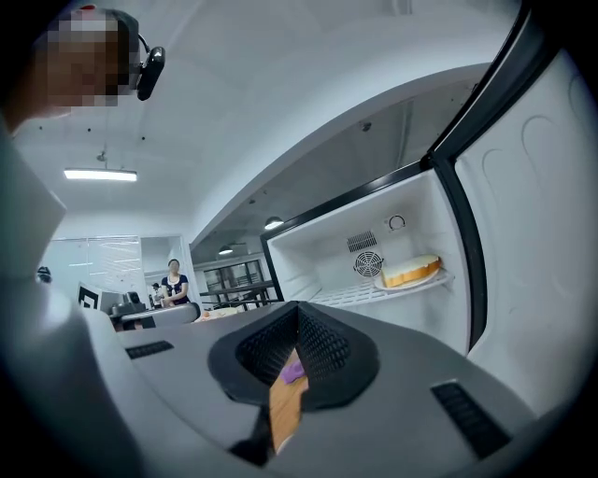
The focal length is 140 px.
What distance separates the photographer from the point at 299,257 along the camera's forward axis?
0.428m

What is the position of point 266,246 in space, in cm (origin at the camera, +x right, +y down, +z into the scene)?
(-8.2, 3.1, 34.7)

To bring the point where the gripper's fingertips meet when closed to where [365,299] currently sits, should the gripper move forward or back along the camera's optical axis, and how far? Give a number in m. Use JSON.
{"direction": "forward", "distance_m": 0.166}

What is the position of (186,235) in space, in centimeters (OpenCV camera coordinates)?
(-260.0, 2.6, 274.0)

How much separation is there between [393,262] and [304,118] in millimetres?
1503

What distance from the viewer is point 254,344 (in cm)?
6.1

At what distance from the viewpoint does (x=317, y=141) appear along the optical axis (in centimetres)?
124.7

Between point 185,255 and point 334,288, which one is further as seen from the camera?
point 185,255

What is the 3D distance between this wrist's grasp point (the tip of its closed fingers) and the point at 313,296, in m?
0.346

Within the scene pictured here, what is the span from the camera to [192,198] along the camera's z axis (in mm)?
2708

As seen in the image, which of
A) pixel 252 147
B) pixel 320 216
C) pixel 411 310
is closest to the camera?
pixel 320 216

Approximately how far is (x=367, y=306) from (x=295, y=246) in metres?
0.318

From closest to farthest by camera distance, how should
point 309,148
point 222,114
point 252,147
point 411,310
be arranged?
point 411,310
point 309,148
point 252,147
point 222,114

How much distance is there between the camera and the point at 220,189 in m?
2.013

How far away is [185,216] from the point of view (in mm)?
2781

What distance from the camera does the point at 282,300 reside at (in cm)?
32.5

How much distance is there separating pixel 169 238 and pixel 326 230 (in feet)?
12.467

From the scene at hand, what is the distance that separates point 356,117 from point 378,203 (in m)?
1.317

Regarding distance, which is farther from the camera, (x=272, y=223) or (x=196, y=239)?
(x=272, y=223)

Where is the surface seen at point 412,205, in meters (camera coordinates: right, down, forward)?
(0.286, -0.073, 0.298)

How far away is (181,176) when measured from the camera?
2.561 metres

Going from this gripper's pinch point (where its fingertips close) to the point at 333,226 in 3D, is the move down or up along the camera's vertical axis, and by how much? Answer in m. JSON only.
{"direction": "up", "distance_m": 0.074}

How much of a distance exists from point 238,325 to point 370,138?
3.475m

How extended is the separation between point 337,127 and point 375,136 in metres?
2.033

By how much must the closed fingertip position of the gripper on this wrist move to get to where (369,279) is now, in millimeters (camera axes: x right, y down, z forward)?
(222, 86, 291)

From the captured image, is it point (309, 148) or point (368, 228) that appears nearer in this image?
point (368, 228)

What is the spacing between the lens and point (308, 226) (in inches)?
11.64
